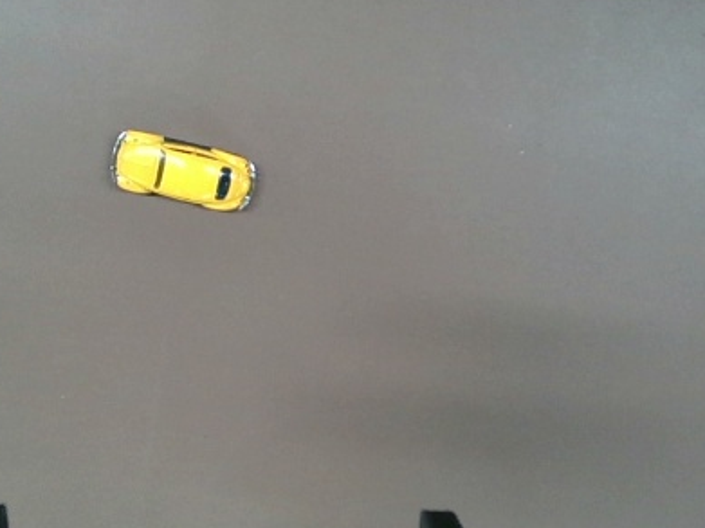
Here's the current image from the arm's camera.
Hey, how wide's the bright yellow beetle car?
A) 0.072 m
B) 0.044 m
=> B
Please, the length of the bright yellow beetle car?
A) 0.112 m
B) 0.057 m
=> A
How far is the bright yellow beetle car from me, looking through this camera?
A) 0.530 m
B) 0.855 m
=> A
